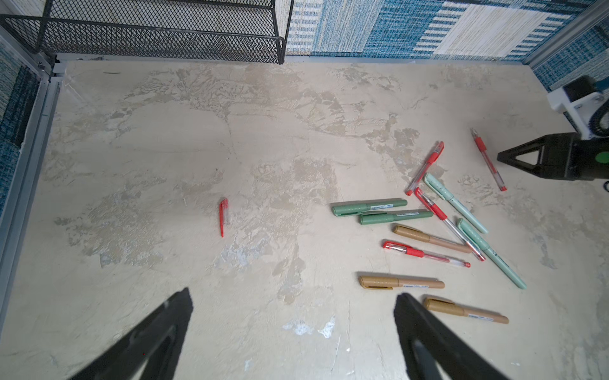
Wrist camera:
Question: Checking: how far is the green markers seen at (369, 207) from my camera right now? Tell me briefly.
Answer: The depth is 34.7 cm.

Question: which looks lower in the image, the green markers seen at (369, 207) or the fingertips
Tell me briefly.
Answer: In the image, the fingertips appear lower than the green markers seen at (369, 207).

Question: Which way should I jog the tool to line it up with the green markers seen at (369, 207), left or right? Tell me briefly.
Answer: Right, I think.

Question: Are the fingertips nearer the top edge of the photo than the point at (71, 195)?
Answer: No.

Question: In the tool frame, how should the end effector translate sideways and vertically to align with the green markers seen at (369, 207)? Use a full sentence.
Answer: Move the gripper 12.8 cm to the right and 10.0 cm down.

